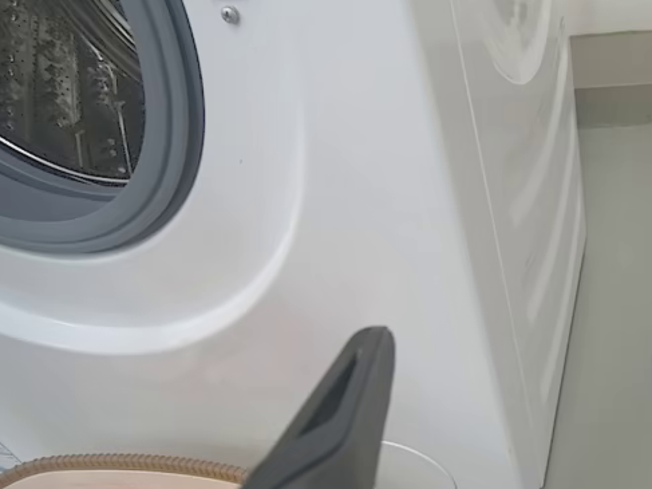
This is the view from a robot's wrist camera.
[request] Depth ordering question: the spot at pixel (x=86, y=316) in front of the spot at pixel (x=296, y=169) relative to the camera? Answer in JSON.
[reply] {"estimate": false}
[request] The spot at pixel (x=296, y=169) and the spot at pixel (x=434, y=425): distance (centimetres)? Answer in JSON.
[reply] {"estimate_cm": 19.7}
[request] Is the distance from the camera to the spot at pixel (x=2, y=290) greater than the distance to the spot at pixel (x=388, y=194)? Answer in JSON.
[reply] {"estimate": true}
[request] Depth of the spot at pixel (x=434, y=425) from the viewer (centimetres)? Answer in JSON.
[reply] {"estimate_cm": 43.0}
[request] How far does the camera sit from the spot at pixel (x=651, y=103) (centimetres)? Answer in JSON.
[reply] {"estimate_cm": 86.5}
